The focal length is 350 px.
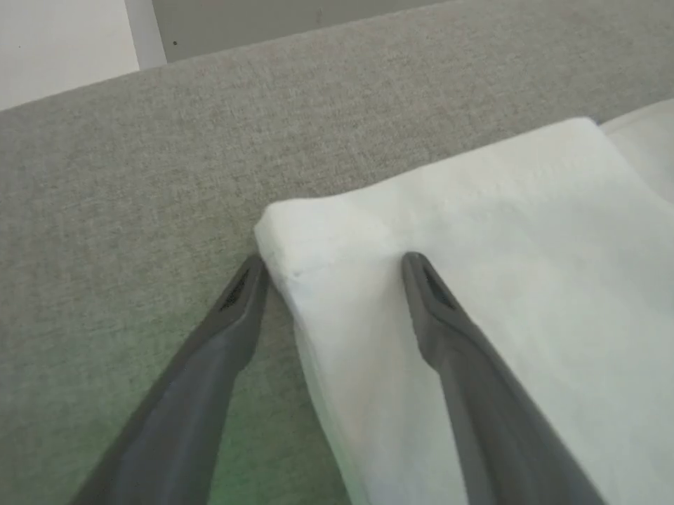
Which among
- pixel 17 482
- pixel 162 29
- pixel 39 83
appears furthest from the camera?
pixel 162 29

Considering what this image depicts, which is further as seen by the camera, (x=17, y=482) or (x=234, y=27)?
(x=234, y=27)

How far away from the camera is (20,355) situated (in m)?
0.08

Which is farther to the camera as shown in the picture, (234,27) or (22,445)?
(234,27)

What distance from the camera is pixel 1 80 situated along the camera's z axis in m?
0.31

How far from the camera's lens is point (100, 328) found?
89 mm

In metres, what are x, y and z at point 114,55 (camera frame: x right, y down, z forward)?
(-0.224, -0.199, 0.322)

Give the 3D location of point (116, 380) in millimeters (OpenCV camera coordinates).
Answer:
(-57, 33, 86)

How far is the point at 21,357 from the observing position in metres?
0.08

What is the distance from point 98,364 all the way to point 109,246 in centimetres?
3.2

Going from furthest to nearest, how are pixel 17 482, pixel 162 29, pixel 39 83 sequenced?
pixel 162 29 > pixel 39 83 > pixel 17 482

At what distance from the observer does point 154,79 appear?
0.11 meters

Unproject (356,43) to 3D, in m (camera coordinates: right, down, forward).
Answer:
(0.007, -0.077, 0.123)

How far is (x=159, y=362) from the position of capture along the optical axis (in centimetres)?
8.8

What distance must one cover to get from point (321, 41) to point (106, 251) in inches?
4.05

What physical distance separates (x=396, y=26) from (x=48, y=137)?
12.8 cm

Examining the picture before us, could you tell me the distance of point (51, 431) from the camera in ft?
0.26

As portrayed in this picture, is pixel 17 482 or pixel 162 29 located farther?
pixel 162 29

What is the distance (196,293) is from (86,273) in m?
0.03

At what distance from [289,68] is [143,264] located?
3.22 inches

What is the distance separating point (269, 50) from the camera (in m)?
0.12

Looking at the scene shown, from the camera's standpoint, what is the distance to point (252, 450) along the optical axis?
86mm
